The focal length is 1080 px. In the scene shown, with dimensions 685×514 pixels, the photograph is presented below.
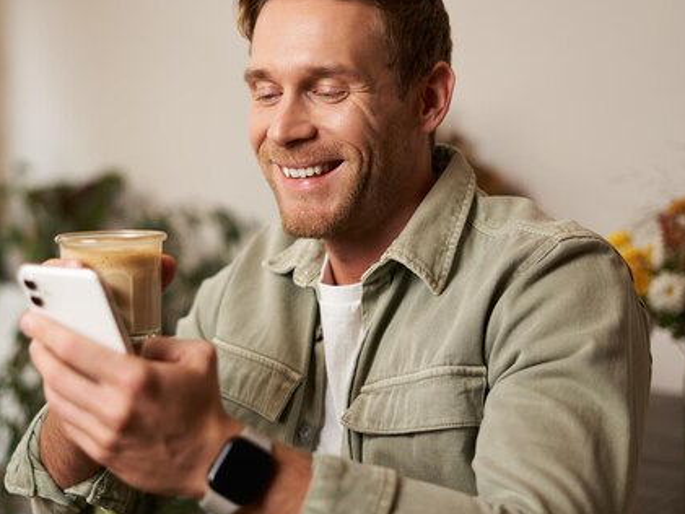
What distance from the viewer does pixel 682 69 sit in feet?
7.50

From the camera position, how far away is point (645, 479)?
1792 mm

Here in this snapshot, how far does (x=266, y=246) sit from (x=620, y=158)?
3.66 feet

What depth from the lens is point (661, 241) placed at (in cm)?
186

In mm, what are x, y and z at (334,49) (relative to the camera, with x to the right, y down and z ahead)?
(-10, -258, 1336)

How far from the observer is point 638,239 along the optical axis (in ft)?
7.72

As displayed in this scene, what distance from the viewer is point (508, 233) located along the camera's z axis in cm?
127

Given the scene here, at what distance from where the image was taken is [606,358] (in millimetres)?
1096

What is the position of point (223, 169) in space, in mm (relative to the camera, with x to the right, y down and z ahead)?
(-376, -276, 3393)

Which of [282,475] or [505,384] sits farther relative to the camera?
[505,384]

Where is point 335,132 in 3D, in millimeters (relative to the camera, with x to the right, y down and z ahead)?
(-8, -158, 1369)

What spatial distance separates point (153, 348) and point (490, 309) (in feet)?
1.39

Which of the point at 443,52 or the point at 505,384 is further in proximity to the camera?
the point at 443,52

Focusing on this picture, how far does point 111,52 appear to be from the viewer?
382cm

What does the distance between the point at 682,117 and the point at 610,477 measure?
1422 millimetres

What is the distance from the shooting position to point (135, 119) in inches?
147

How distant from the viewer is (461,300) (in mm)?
1263

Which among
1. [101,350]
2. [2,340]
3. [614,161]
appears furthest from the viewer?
[2,340]

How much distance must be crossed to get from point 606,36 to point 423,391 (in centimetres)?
141

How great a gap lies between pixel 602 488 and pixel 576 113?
1.57 metres

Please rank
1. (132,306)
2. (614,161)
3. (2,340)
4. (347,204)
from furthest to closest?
(2,340) > (614,161) > (347,204) > (132,306)

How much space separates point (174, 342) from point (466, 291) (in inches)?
16.4

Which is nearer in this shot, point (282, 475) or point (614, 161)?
point (282, 475)
